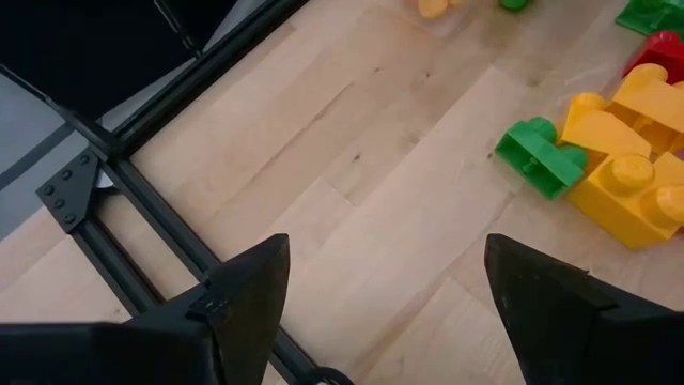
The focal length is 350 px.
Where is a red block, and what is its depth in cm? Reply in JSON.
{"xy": [661, 51], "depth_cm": 29.3}
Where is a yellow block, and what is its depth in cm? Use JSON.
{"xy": [631, 194], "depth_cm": 24.2}
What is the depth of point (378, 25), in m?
0.37
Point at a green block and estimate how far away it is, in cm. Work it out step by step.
Position in the image: (549, 165)
Edges: (512, 126), (574, 182)
Size in pixels = sqrt((574 - 512)^2 + (182 - 126)^2) = 84 px
Actual size ≈ 6.3 cm
Depth = focal length * actual size / size in pixels = 350 * 6.3 / 84 = 26.2 cm
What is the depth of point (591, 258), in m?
0.27
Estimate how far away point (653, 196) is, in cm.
23.3
